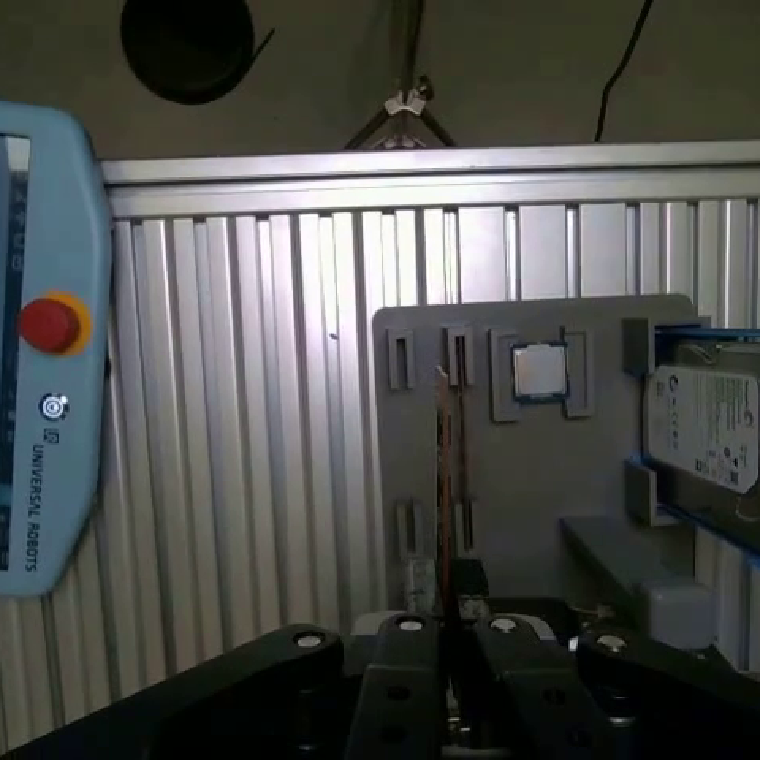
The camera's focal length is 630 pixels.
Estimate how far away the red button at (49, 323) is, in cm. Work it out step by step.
Real size: about 2.9 cm
Endpoints: (40, 350), (57, 301)
Size in pixels = sqrt((57 - 40)^2 + (350 - 301)^2) = 52 px
Depth = focal length * real size / size in pixels = 630 * 2.9 / 52 = 35.1 cm
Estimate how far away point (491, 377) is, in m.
0.391
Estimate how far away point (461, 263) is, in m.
0.401
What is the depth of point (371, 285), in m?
0.401
